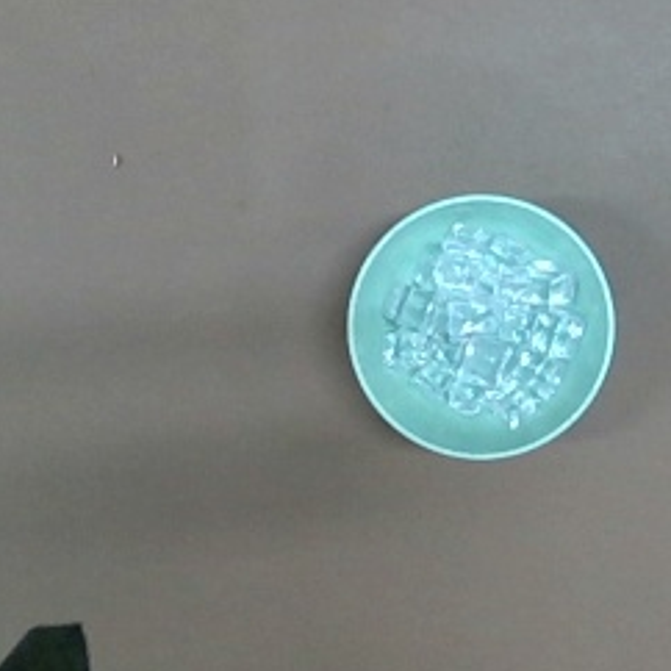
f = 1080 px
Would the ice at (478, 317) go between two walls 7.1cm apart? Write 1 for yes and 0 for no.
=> 0
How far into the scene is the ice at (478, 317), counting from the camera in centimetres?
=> 56.9cm
